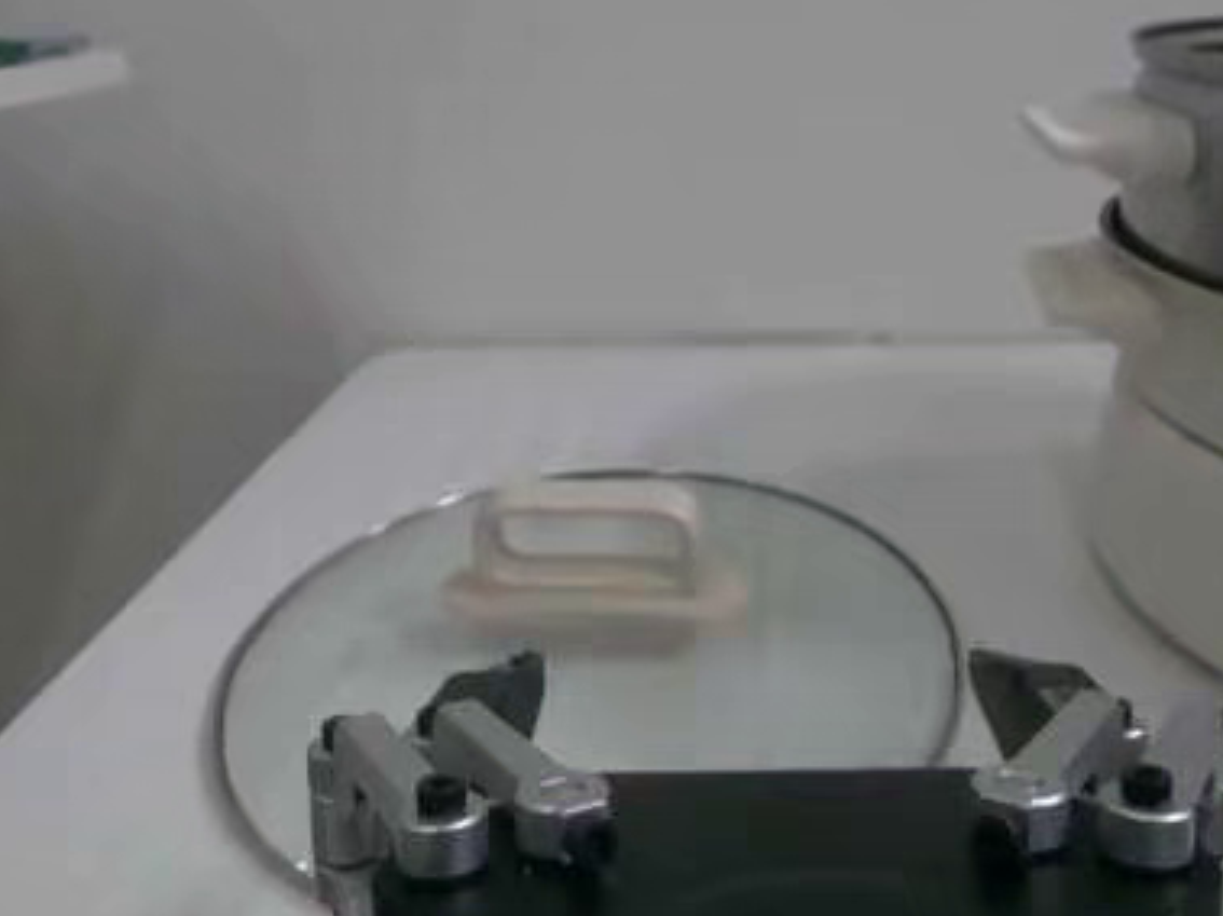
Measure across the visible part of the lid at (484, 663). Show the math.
Actual size ≈ 28.5 cm
Edges: (219, 708), (934, 589)
Apparent size = √((934 − 219)² + (708 − 589)²) = 725 px
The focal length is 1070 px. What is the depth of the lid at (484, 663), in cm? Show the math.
Depth = focal length × actual size / apparent size = 1070 × 28.5 / 725 = 42.1 cm
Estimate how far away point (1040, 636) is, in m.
0.423
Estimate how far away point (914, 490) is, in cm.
53.8
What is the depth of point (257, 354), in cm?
76.8
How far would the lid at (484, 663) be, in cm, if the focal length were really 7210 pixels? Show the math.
Depth = focal length × actual size / apparent size = 7210 × 28.5 / 725 = 283.4 cm
